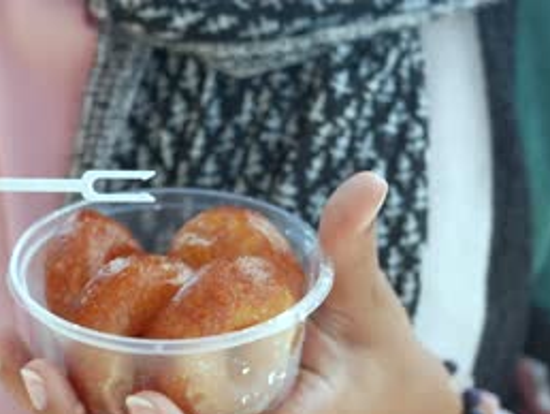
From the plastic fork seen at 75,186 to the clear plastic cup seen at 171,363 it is 60 millimeters.
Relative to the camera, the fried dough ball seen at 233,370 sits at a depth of 469 millimeters.
